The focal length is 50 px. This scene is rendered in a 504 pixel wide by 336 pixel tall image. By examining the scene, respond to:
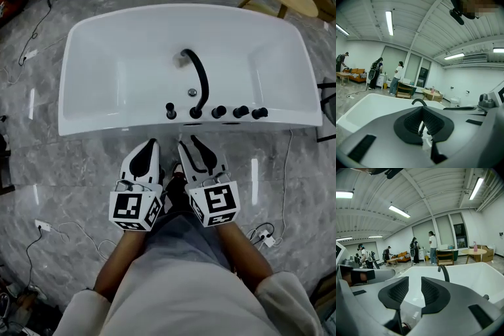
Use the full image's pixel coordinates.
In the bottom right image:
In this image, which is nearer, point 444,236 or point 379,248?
point 444,236

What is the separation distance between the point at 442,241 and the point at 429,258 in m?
1.350

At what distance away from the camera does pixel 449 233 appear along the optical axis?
2.599 m

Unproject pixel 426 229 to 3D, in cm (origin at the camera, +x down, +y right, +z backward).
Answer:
(-143.7, 43.0, -306.4)

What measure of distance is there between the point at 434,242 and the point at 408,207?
197.0 cm

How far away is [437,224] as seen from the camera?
2707 mm

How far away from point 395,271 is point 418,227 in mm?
3028

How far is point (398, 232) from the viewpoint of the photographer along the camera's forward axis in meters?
3.768

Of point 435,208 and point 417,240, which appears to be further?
point 417,240

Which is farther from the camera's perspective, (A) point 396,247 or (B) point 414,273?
(A) point 396,247

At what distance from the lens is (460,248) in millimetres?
2458

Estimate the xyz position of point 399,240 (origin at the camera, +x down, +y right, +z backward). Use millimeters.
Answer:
(-1010, -1710, -3878)

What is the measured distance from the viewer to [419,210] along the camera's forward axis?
2.128 meters

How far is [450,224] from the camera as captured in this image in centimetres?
240.9

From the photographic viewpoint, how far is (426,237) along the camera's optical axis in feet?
10.354

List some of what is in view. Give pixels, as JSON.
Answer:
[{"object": "round table", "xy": [477, 252]}, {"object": "spout", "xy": [444, 271]}]

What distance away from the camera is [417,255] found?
267.6cm

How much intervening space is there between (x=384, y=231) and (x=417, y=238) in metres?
2.780
